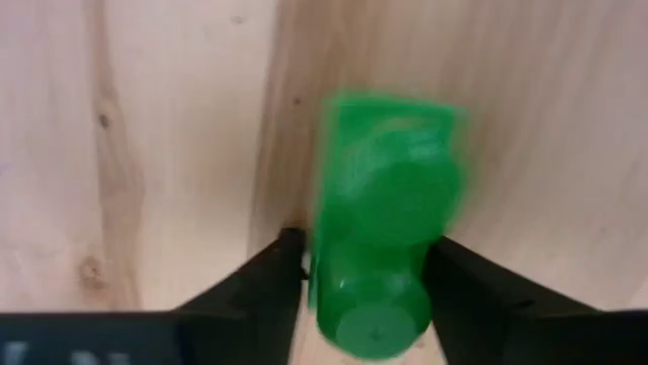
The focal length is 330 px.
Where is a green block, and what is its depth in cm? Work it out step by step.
Pixel: (385, 219)
Opposite edges: (315, 219), (440, 235)
Size in pixels = sqrt((440 - 315)^2 + (235 - 219)^2) = 126 px
Actual size: about 3.3 cm
Depth = focal length * actual size / size in pixels = 330 * 3.3 / 126 = 8.6 cm
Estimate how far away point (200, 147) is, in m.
0.096
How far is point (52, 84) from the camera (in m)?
0.088
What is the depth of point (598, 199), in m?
0.107
